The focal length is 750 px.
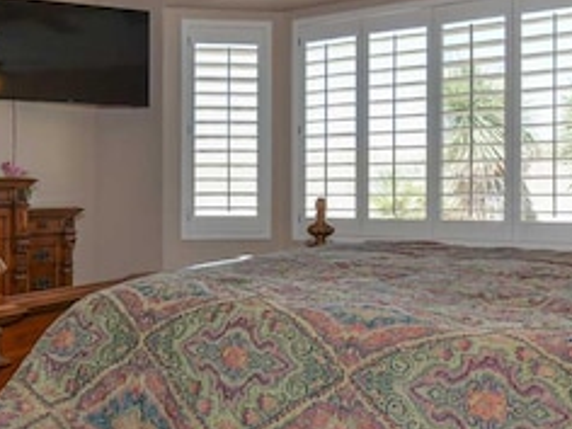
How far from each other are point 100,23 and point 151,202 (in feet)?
4.26

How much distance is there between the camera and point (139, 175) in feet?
17.4

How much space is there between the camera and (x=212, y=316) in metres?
1.41

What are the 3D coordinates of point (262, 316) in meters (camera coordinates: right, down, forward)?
(-0.05, 0.18, 1.38)

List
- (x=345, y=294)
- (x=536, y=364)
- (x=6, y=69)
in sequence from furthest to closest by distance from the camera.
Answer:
(x=6, y=69) > (x=345, y=294) > (x=536, y=364)

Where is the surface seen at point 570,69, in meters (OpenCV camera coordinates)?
(1.52, -0.81, 4.56)

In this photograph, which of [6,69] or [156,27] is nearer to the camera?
[6,69]

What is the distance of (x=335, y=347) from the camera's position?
4.30ft

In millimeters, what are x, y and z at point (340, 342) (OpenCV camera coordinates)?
(81, 215, 1311)

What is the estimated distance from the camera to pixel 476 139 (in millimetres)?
4732

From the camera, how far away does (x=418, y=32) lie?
16.1 ft

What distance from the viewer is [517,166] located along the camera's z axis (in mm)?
4669

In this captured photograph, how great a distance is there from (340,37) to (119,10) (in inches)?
58.6

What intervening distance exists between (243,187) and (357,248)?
239 cm

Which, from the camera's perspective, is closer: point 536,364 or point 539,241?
point 536,364

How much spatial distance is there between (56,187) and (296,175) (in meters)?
1.67

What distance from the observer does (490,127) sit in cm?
471

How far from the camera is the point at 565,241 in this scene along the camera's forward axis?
4581 millimetres

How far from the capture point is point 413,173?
16.1 ft

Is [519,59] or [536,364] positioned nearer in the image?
[536,364]

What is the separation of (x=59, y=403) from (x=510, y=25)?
3975 millimetres

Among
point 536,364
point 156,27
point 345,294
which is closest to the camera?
point 536,364

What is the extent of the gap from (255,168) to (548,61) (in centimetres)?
186
